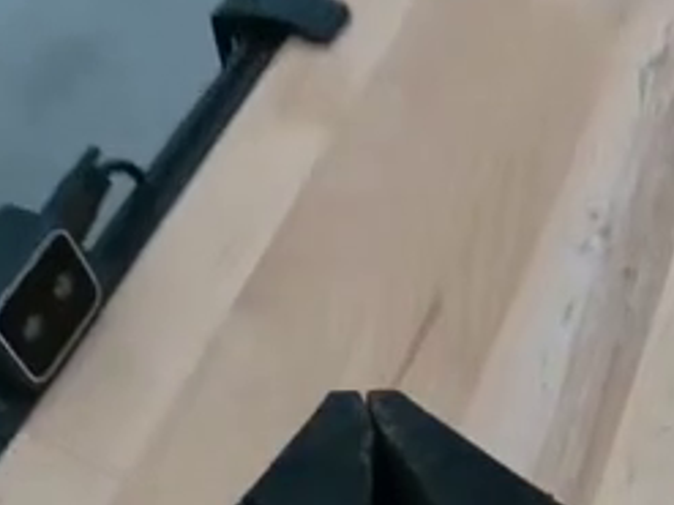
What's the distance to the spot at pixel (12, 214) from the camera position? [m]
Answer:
0.291
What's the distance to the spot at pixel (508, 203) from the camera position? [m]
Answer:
0.349
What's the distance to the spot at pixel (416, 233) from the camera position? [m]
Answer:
0.343
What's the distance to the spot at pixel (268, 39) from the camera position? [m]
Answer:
0.412
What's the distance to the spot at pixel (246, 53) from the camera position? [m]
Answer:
0.408
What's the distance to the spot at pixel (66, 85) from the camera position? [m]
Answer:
1.650
